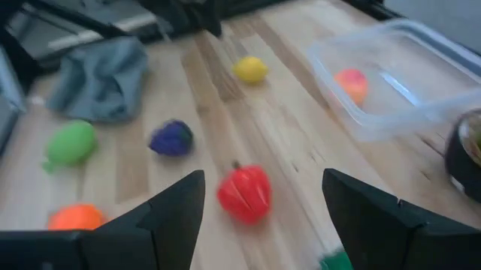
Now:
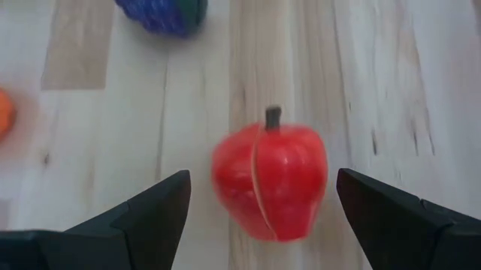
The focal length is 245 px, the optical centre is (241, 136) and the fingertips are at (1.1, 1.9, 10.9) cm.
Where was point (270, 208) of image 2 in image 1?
[247, 200]
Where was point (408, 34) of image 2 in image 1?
[290, 117]
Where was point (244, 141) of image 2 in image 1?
[227, 179]
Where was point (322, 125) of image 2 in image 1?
[266, 167]
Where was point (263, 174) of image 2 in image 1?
[238, 185]
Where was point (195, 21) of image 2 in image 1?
[189, 146]
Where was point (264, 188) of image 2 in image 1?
[240, 191]
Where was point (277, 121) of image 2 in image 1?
[238, 166]
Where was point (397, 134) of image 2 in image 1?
[304, 159]
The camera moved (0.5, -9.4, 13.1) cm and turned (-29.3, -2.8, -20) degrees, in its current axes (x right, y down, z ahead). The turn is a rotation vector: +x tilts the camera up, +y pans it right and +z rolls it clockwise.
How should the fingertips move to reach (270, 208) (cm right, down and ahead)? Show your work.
Same point in image 1: (247, 200)
Lens distortion: small
With the camera's turn undone = (247, 200) rotated by (29.3, 2.8, 20) degrees = (259, 75)
Disparity in y = 75 − 208 = -133 px
Pixels from centre = 75 − 136 = -61 px
Depth = (focal length × move down − pixels from centre × move ahead) / disparity = (245 × (-9.4) − (-61) × 13.1) / (-133) = (-2303 − (-799.1)) / (-133) = -1503.9 / (-133) = 11.3 cm
Right of the camera = (x − centre x) × depth / focal length = (270 − 241) × 11.3 / 245 = 1.3 cm
Down from the camera = (y − centre y) × depth / focal length = (208 − 136) × 11.3 / 245 = 3.3 cm
Offset = (right, down, depth) − fingertips = (1.3, 3.3, 11.3) − (1.1, 1.9, 10.9) = (0.2, 1.4, 0.4) cm
Is that point where the fingertips would close? maybe
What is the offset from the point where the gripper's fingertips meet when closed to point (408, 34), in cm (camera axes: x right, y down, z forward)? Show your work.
Same point in image 1: (290, 117)
Lens distortion: small
With the camera's turn undone = (290, 117) rotated by (29.3, 2.8, 20) degrees = (341, 0)
Disparity in x = 341 − 408 = -67 px
Pixels from centre = 341 − 241 = 100 px
Depth = (focal length × move right − pixels from centre × move ahead) / disparity = (245 × 0.5 − 100 × 13.1) / (-67) = (122.5 − 1310) / (-67) = -1187.5 / (-67) = 17.7 cm
Right of the camera ≈ 12.2 cm
Down from the camera ≈ -7.6 cm
Offset = (right, down, depth) − fingertips = (12.2, -7.6, 17.7) − (1.1, 1.9, 10.9) = (11.1, -9.5, 6.8) cm
Is that point where the fingertips would close? no
